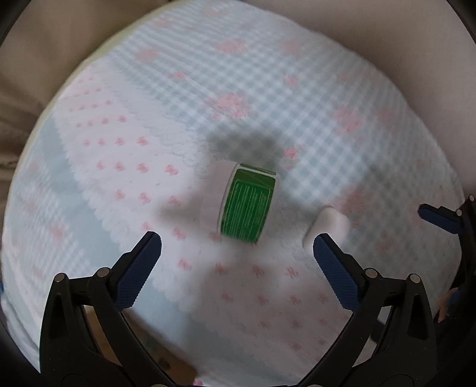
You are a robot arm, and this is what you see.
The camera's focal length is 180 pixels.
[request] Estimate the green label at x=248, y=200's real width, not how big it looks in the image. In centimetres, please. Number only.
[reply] 3.2
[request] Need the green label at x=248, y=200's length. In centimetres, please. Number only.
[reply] 5.5
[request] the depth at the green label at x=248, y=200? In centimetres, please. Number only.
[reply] 13.7
